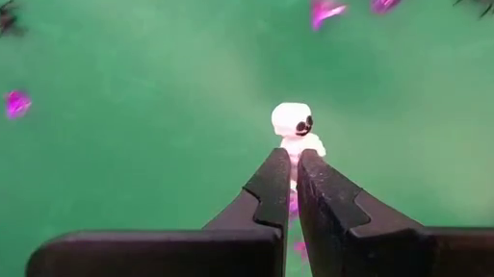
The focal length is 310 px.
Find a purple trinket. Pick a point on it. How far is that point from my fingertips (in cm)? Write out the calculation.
Where the fingertips would meet: at (298, 167), depth ≈ 10.9 cm
Purple trinket: at (16, 100), depth ≈ 25.9 cm
Forward = object depth - fingertip depth = 25.9 - 10.9 = 15.0 cm
Right of the fingertips ≈ -22.0 cm
Down from the fingertips ≈ -3.0 cm
Total distance = √(forward² + right² + down²) = √(15.0² + (-22.0)² + (-3.0)²) = 26.8 cm
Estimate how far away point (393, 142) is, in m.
0.215
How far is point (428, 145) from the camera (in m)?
0.211
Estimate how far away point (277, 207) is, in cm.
6.7
